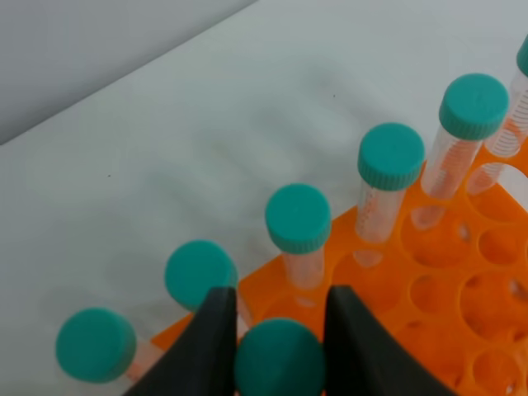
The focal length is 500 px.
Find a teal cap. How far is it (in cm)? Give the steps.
Position in the image: (96, 340)
Edges: (58, 333), (133, 358)
Span in the image = sqrt((133 - 58)^2 + (358 - 333)^2) = 79 px
True span: about 2.2 cm
Distance = focal length * true span / span in the image = 500 * 2.2 / 79 = 13.9 cm
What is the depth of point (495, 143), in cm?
24.0
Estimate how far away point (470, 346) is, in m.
0.209
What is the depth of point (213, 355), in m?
0.090
